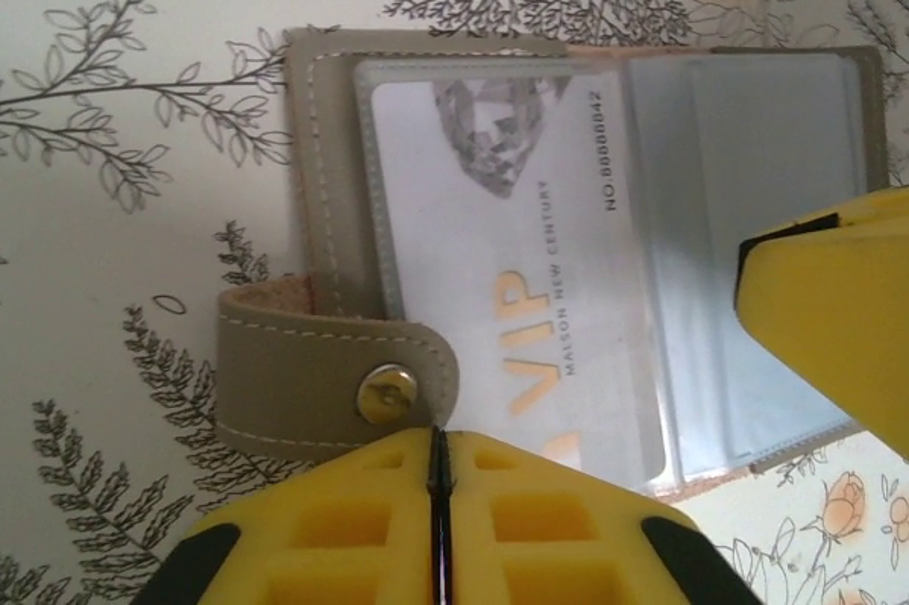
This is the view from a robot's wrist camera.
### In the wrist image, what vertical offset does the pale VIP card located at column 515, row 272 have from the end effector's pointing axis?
Up 1.8 centimetres.

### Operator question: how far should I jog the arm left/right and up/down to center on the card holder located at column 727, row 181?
Right 6.9 centimetres, then up 2.4 centimetres.

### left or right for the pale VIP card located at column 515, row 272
Right.

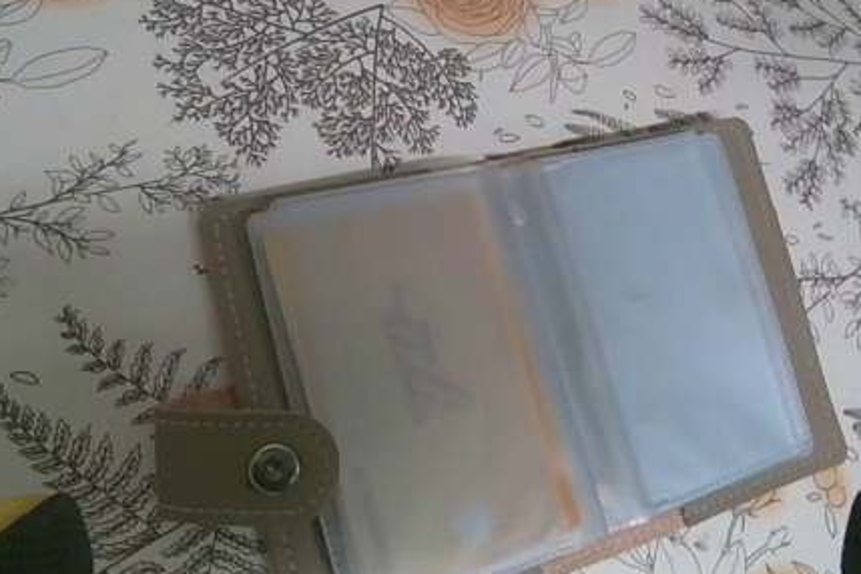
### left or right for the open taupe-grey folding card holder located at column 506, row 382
Right.

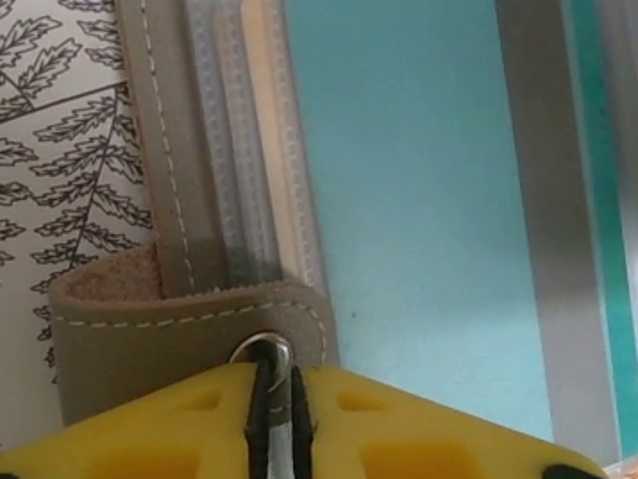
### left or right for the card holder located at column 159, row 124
Left.

